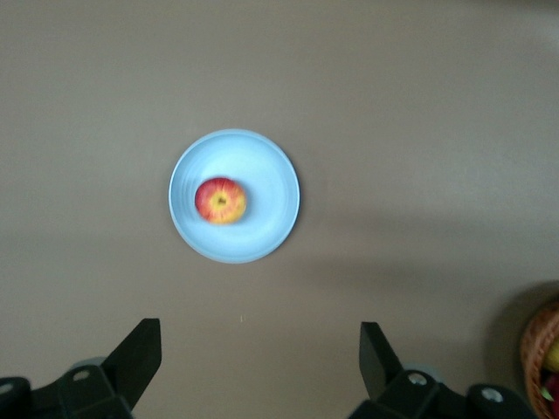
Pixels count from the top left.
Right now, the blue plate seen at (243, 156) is 0.390 metres from the gripper tips.
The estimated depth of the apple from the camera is 0.475 metres.
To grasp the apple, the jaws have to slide left.
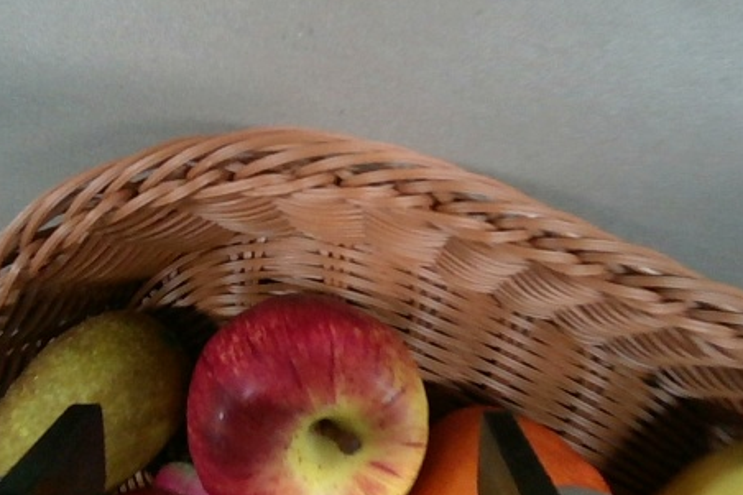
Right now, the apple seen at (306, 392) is 0.014 metres from the gripper tips.
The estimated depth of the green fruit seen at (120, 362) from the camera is 0.183 metres.
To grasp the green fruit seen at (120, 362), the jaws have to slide left.
